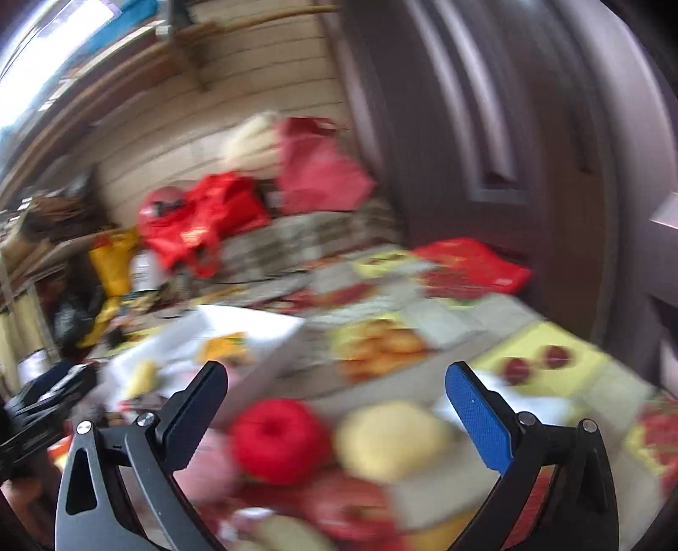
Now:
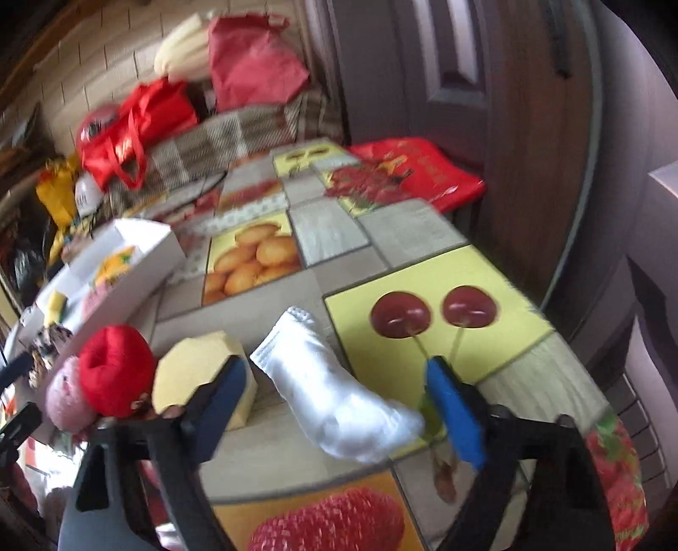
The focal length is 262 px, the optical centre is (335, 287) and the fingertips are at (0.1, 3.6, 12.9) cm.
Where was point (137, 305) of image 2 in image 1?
[264, 386]
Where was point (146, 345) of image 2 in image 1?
[317, 418]
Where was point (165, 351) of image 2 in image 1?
[334, 422]
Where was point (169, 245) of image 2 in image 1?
[298, 334]
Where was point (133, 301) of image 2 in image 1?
[263, 383]
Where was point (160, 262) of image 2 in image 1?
[290, 349]
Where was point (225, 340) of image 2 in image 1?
[411, 406]
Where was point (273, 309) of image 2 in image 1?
[424, 383]
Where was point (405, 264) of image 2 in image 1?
[502, 339]
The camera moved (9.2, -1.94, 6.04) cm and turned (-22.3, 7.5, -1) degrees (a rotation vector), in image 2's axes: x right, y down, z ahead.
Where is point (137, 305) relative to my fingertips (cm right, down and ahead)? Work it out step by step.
Match in image 1: (264, 386)
Lens distortion: too large to triangulate
Estimated depth ≈ 20.9 cm
Right of the camera ≈ -20.1 cm
Down from the camera ≈ 1.9 cm
From the fingertips = (right, down, depth) - fingertips = (-20.1, 1.9, 20.9) - (0.1, 3.6, 12.9) = (-20.2, -1.7, 8.0) cm
If I closed now, would that point be between the fingertips? no
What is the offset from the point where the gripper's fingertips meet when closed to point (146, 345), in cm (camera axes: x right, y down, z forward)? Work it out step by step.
Match in image 1: (317, 418)
Lens distortion: too large to triangulate
Estimated depth ≈ 14.9 cm
Right of the camera ≈ -13.6 cm
Down from the camera ≈ 4.2 cm
From the fingertips = (right, down, depth) - fingertips = (-13.6, 4.2, 14.9) - (0.1, 3.6, 12.9) = (-13.7, 0.6, 2.0) cm
If I closed now, would that point be between the fingertips? no
